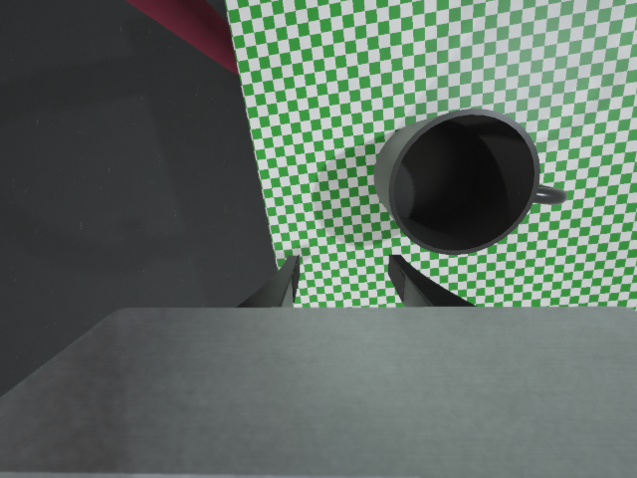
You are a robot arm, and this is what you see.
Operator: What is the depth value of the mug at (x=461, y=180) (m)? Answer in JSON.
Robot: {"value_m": 0.235}
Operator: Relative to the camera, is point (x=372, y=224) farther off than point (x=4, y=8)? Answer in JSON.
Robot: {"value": false}
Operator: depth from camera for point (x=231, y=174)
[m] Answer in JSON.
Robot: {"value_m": 1.001}
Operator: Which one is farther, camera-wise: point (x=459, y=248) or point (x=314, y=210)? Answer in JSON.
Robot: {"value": "point (x=314, y=210)"}
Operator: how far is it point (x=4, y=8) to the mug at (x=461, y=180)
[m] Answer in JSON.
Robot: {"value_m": 1.432}
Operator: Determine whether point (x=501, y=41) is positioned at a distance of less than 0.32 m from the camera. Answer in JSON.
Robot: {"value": true}
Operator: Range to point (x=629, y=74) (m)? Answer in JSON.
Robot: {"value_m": 0.208}
